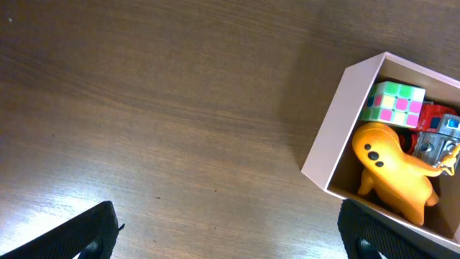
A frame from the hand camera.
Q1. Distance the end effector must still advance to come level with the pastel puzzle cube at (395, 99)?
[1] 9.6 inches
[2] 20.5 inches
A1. 1

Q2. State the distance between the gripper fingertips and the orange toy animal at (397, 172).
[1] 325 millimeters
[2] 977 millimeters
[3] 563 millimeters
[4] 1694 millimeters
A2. 1

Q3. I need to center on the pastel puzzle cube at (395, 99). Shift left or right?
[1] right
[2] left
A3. 1

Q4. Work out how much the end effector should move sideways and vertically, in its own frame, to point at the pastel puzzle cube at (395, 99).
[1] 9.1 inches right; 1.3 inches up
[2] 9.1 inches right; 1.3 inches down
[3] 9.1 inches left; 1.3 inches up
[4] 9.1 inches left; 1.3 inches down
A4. 2

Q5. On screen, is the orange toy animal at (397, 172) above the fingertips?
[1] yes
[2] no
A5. 1

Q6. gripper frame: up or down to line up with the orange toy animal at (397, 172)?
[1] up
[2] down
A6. 2

